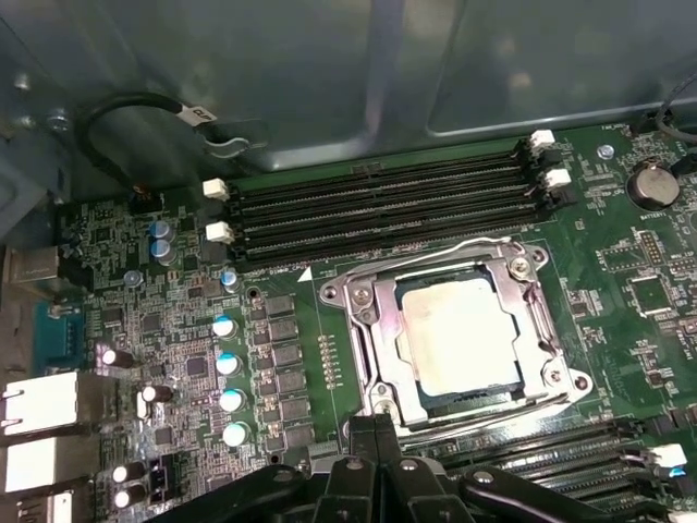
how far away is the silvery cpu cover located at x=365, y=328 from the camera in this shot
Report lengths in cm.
17.5 cm
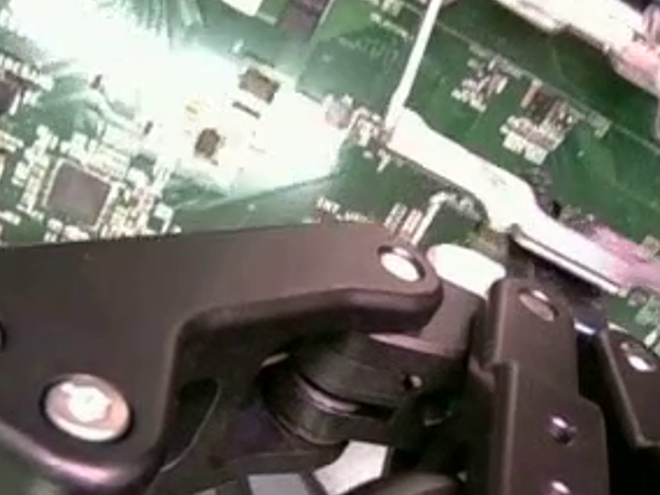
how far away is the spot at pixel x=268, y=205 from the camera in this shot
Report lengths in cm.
19.9 cm
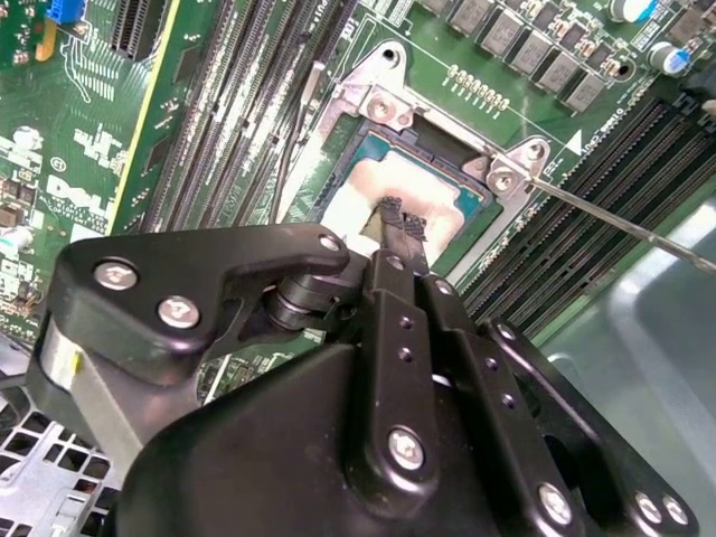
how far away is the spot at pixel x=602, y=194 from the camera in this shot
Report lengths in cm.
14.8 cm
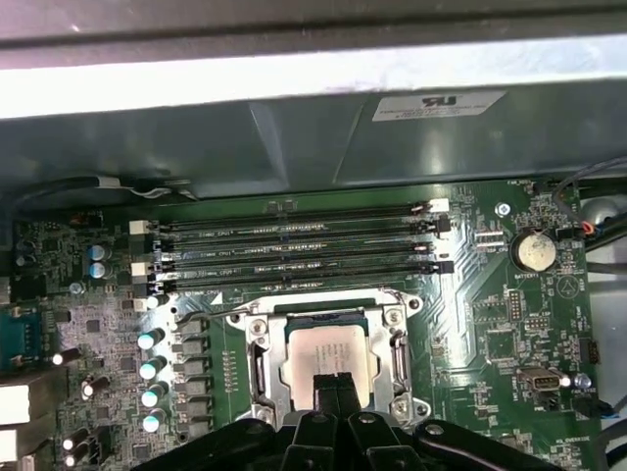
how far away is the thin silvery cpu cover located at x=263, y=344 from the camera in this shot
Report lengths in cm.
20.0 cm
